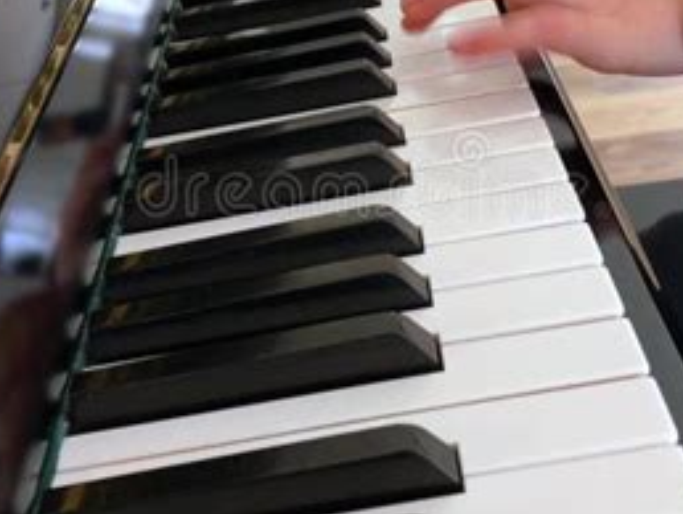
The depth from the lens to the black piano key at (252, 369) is 40.6cm.
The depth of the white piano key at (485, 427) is 39.0cm.
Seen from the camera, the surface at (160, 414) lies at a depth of 40.3cm.
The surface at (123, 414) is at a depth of 40.3cm.
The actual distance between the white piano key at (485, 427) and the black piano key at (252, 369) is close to 5.8cm.
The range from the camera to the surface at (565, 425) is 38.9cm.
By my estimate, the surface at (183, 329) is 42.1cm from the camera.
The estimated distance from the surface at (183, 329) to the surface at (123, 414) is 2.9cm.
